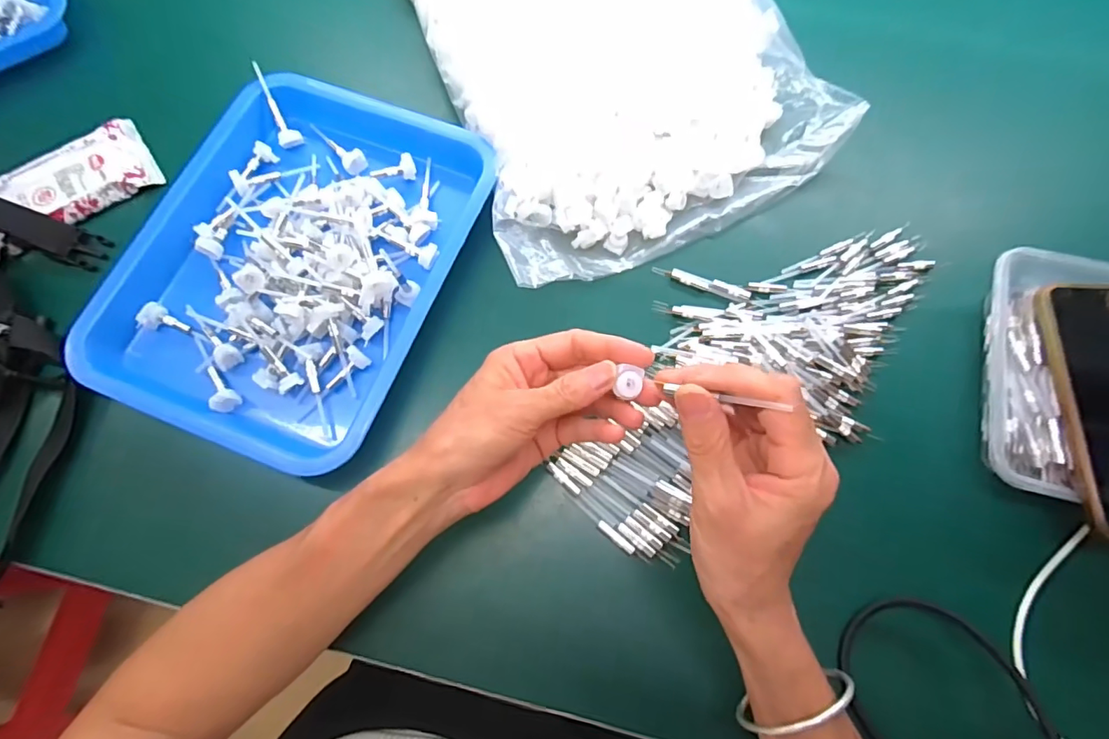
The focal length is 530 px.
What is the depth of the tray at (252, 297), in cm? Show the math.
Endpoints: (361, 93), (187, 433)
Real span ≈ 28.1 cm
Span in the image = sqrt((361 - 187)^2 + (433 - 93)^2) = 382 px
Distance = focal length * real span / span in the image = 530 * 28.1 / 382 = 39.0 cm
